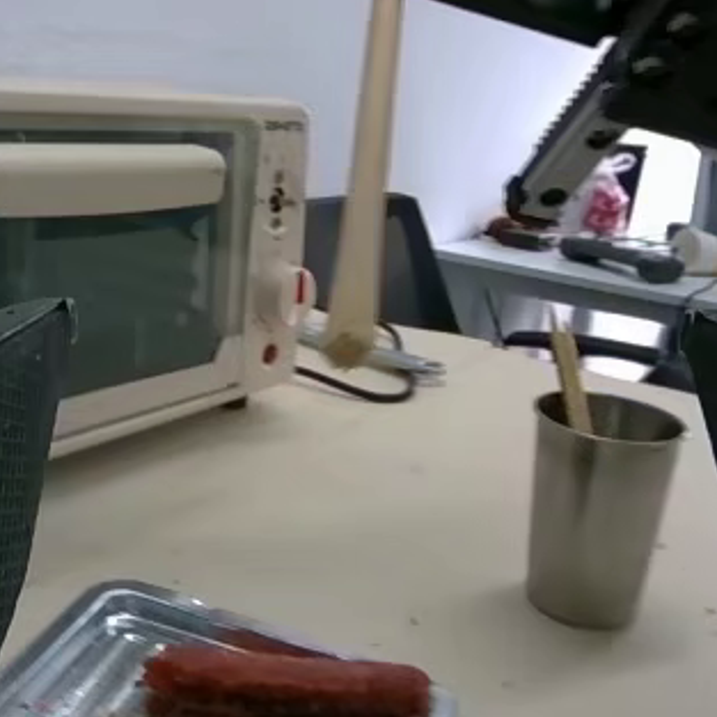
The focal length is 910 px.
will need to grip the cup at (601,484), how wide is it
I need it in millimeters. No need to be exact. Just the number. -> 52
The wooden skewer at (360,232) is how far from the camera? I need it in millimeters. No need to be exact. Just the number. -> 132
Give me a length estimate for the cup at (601,484). I need it in millimeters. No need to be exact. Just the number. -> 100
distance from the sausage at (198,683) to the wooden skewer at (360,232)? I need it in millimeters. No need to be exact. Just the number. -> 218
